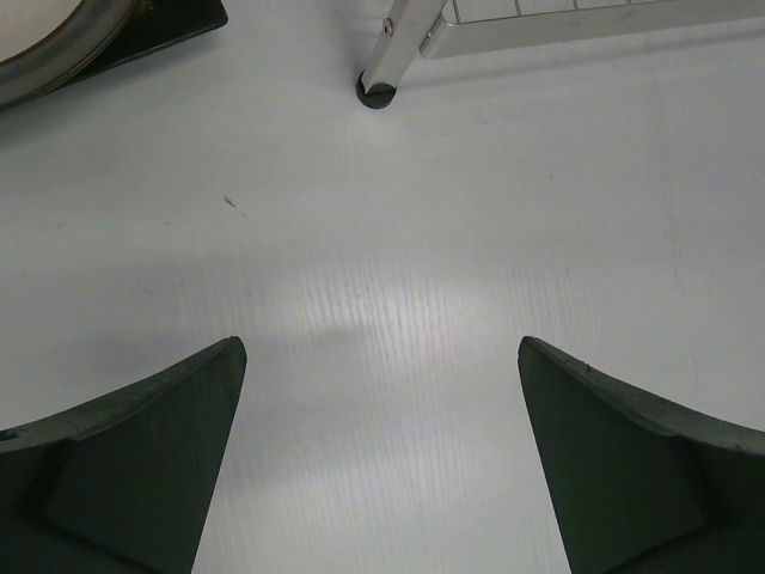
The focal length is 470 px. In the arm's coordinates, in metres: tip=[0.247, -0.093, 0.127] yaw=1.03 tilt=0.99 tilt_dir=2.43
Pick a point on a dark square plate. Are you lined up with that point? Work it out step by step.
Dark square plate: pixel (160, 24)
Going straight down, the gripper lands at: (331, 341)
Error right in the picture: about -0.090 m
Error up in the picture: about 0.159 m
Picture right, in the arm's axes = (cos(yaw), sin(yaw)) = (cos(1.03), sin(1.03)) = (0.515, 0.857)
Picture up, in the arm's axes = (-sin(yaw), cos(yaw)) = (-0.857, 0.515)
Move = error right * picture right + error up * picture up = -0.090 * (0.515, 0.857) + 0.159 * (-0.857, 0.515) = (-0.183, 0.005) m
Goal = tip + move = (0.247, -0.093) + (-0.183, 0.005) = (0.064, -0.088) m
Length of the move = sqrt((-0.183)^2 + 0.005^2) = 0.183 m
Lined up (within 0.02 m)? 0.183 >= 0.02, so no
